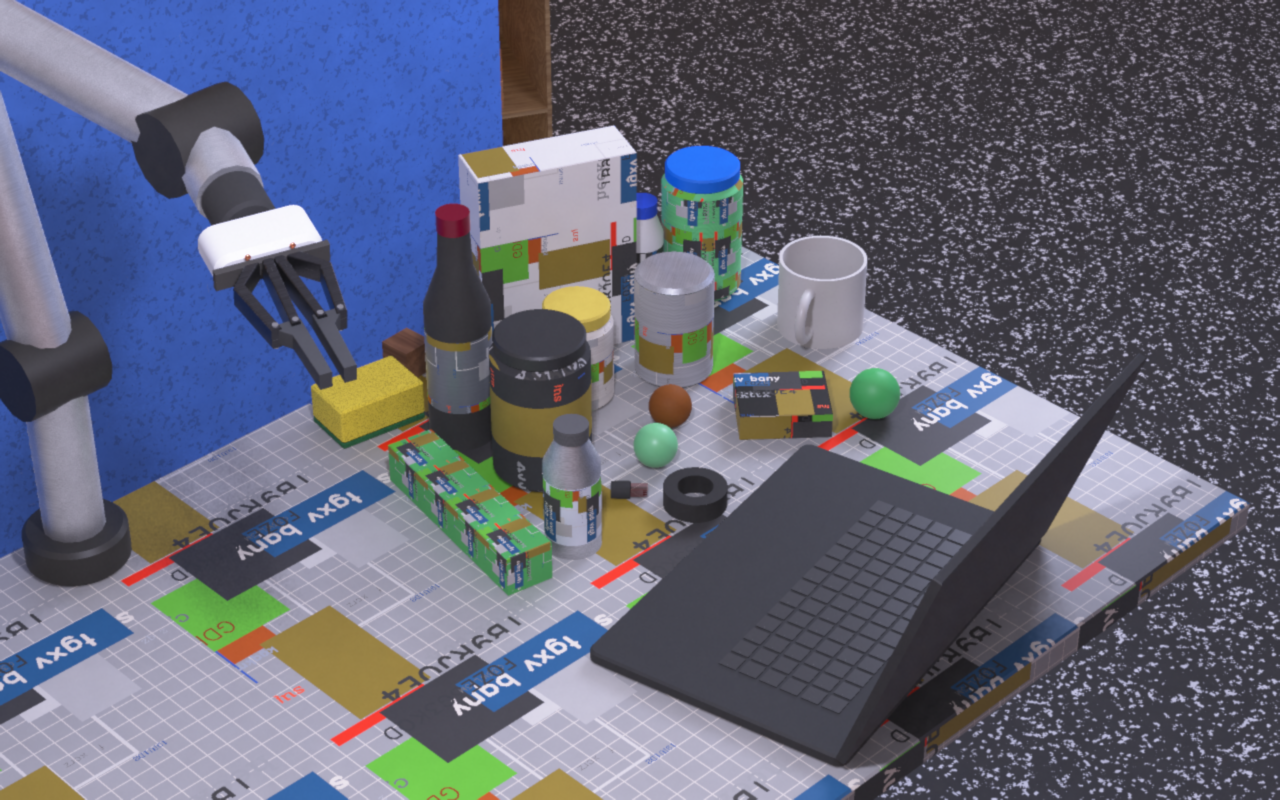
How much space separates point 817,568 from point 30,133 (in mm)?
852

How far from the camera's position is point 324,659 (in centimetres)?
210.1

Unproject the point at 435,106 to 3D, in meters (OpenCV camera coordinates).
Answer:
(-0.220, -0.316, 2.789)

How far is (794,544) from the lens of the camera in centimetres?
220.8

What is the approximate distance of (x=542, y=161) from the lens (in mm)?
2365

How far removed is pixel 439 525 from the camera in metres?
2.244

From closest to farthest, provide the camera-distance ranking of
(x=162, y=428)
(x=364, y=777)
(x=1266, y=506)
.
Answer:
(x=364, y=777), (x=162, y=428), (x=1266, y=506)

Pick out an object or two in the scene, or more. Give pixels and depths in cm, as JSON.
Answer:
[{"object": "ball", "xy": [655, 445], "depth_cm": 229.6}]

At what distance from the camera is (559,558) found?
2212 mm

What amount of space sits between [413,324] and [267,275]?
106.2 centimetres

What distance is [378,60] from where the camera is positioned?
2.701 m

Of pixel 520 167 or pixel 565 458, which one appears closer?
pixel 565 458

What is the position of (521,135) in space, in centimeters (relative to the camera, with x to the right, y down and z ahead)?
(-19.7, -43.9, 430.6)

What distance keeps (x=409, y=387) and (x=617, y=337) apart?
0.763 ft

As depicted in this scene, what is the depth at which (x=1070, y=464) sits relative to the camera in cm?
207.1

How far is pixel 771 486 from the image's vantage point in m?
2.278

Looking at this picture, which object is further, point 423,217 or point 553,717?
point 423,217

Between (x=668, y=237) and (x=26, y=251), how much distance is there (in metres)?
0.701
